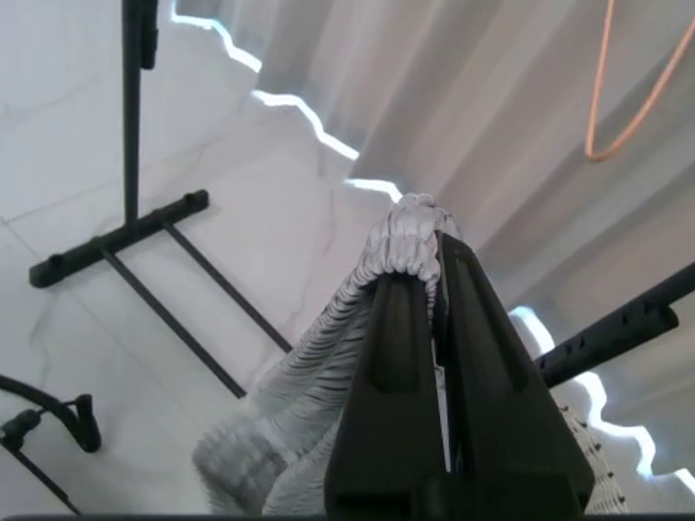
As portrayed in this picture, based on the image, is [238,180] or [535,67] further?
[238,180]

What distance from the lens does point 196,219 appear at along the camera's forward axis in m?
1.162

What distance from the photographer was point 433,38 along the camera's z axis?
1.067 metres

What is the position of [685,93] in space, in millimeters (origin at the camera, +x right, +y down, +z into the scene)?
(630, -313, 808)

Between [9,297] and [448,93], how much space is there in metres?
1.032

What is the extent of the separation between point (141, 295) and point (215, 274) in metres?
0.158

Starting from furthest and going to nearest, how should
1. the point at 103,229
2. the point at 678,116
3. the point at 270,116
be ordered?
1. the point at 270,116
2. the point at 103,229
3. the point at 678,116

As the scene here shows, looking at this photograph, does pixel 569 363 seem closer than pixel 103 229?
Yes

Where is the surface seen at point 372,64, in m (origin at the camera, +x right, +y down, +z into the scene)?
(0.068, -0.515, 1.218)

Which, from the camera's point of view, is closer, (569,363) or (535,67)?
(569,363)

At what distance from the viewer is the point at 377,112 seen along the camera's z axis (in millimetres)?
1287

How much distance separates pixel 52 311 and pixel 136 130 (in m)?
0.391

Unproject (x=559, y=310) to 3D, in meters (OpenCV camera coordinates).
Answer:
(0.584, 0.138, 1.232)

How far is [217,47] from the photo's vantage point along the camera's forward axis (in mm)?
1556

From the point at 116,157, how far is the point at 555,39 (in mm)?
1040

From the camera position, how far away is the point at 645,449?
1.243 m

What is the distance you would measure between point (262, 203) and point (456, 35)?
2.079ft

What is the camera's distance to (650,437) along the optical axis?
4.028 feet

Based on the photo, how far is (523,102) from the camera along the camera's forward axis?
1021mm

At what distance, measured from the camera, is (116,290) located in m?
1.000

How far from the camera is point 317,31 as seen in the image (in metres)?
1.298

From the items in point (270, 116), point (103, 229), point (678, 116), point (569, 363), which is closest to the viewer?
point (569, 363)

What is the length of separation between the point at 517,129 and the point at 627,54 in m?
0.276
